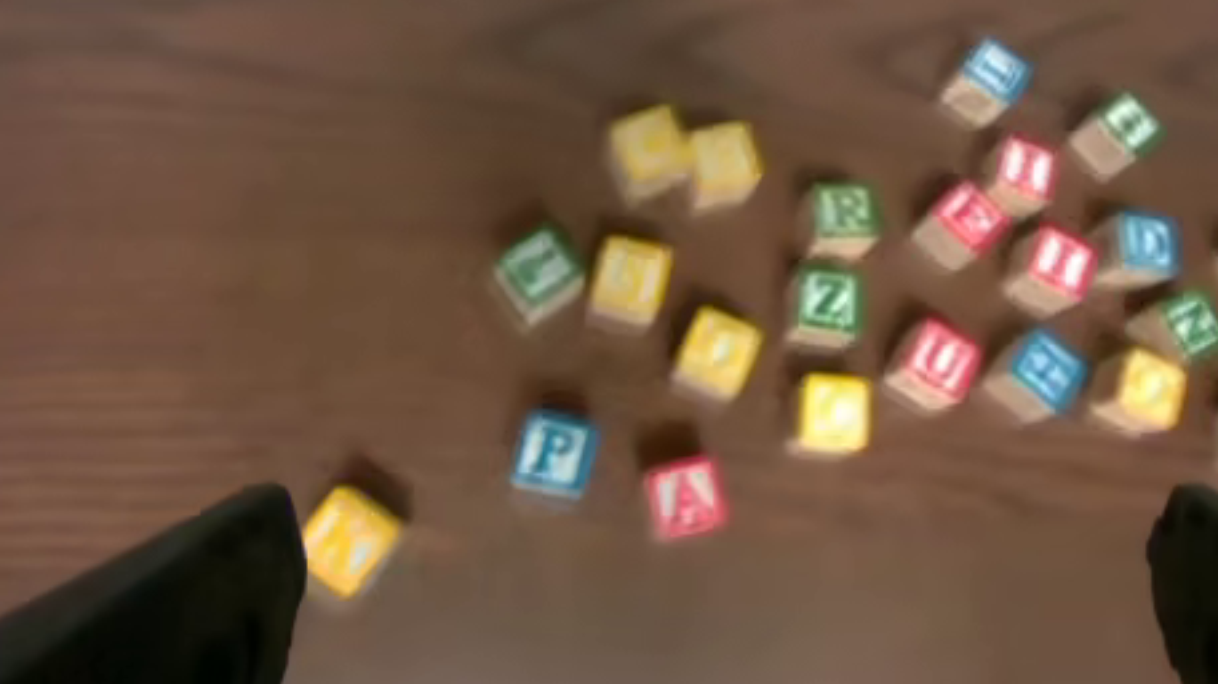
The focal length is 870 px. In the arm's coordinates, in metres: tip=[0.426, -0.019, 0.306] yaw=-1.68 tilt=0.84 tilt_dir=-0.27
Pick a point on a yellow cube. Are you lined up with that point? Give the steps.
Yellow cube: pixel (353, 533)
Where the gripper would land if it went straight down: (586, 557)
Offset right in the picture ~ -0.092 m
Offset up in the picture ~ 0.007 m
Picture right, in the arm's axes = (cos(yaw), sin(yaw)) = (cos(-1.68), sin(-1.68)) = (-0.109, -0.994)
Picture up, in the arm's axes = (-sin(yaw), cos(yaw)) = (0.994, -0.109)
Move = offset right * picture right + offset up * picture up = -0.092 * (-0.109, -0.994) + 0.007 * (0.994, -0.109) = (0.017, 0.091) m
Target = tip + move = (0.426, -0.019) + (0.017, 0.091) = (0.443, 0.072) m
Distance to move = sqrt(0.017**2 + 0.091**2) = 0.093 m
Lined up (within 0.02 m)? 0.093 >= 0.02, so no
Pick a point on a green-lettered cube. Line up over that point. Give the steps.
Green-lettered cube: pixel (538, 271)
Where the gripper would land if it went straight down: (586, 557)
Offset right in the picture ~ -0.030 m
Offset up in the picture ~ 0.118 m
Picture right, in the arm's axes = (cos(yaw), sin(yaw)) = (cos(-1.68), sin(-1.68)) = (-0.109, -0.994)
Picture up, in the arm's axes = (-sin(yaw), cos(yaw)) = (0.994, -0.109)
Move = offset right * picture right + offset up * picture up = -0.030 * (-0.109, -0.994) + 0.118 * (0.994, -0.109) = (0.121, 0.017) m
Target = tip + move = (0.426, -0.019) + (0.121, 0.017) = (0.547, -0.002) m
Distance to move = sqrt(0.121**2 + 0.017**2) = 0.122 m
Lined up to begin with (within 0.02 m)? 0.122 >= 0.02, so no
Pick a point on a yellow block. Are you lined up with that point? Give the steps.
Yellow block: pixel (834, 391)
Where the gripper would land if it went straight down: (586, 557)
Offset right in the picture ~ 0.104 m
Offset up in the picture ~ 0.072 m
Picture right, in the arm's axes = (cos(yaw), sin(yaw)) = (cos(-1.68), sin(-1.68)) = (-0.109, -0.994)
Picture up, in the arm's axes = (-sin(yaw), cos(yaw)) = (0.994, -0.109)
Move = offset right * picture right + offset up * picture up = 0.104 * (-0.109, -0.994) + 0.072 * (0.994, -0.109) = (0.060, -0.111) m
Target = tip + move = (0.426, -0.019) + (0.060, -0.111) = (0.486, -0.130) m
Distance to move = sqrt(0.060**2 + (-0.111)**2) = 0.126 m
Lined up (within 0.02 m)? 0.126 >= 0.02, so no
